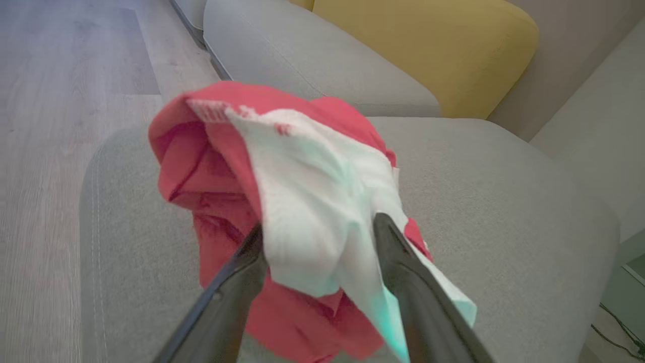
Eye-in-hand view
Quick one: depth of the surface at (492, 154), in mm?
557 mm

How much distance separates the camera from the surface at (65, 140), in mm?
735 mm

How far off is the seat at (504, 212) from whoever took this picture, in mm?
400 mm

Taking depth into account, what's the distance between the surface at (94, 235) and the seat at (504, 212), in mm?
532 mm

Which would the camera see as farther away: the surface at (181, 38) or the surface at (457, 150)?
the surface at (181, 38)

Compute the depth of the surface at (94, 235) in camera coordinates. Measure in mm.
225 mm

